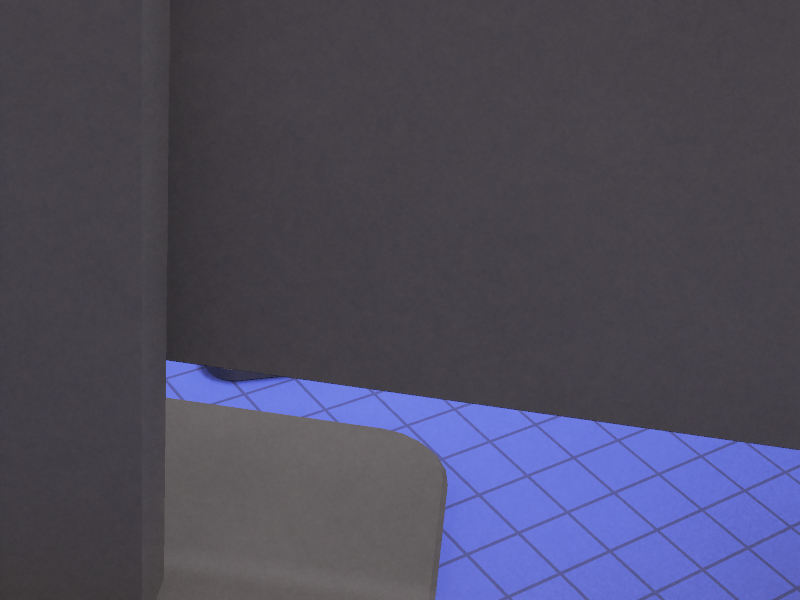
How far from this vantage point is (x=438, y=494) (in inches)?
17.89

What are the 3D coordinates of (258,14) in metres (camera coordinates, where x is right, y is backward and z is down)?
(-0.033, -0.313, -0.066)

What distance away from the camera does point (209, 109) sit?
32.7cm

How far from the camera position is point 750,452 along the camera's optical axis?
1.668 feet

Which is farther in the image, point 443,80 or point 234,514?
point 234,514

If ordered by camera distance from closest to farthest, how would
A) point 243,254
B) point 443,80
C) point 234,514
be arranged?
point 443,80, point 243,254, point 234,514

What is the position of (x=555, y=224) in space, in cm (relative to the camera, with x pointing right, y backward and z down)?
(3.9, -33.4, -1.9)

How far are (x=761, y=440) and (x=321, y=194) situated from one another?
135 millimetres

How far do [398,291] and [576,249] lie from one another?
4.7 cm

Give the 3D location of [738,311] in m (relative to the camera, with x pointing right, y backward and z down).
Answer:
(0.086, -0.342, 0.003)

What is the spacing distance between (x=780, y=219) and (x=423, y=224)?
0.286ft

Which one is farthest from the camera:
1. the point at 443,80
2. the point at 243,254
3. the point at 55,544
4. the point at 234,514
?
the point at 234,514

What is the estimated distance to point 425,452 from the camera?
473 millimetres

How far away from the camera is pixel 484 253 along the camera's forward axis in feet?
1.117

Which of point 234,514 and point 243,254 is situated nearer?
point 243,254

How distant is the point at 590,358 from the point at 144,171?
125 millimetres

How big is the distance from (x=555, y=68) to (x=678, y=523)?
0.214 m

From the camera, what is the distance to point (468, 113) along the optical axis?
1.053 feet

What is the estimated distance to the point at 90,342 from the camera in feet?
1.097

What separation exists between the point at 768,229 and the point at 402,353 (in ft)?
0.325

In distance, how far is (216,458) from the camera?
0.459m

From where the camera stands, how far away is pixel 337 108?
0.324 meters
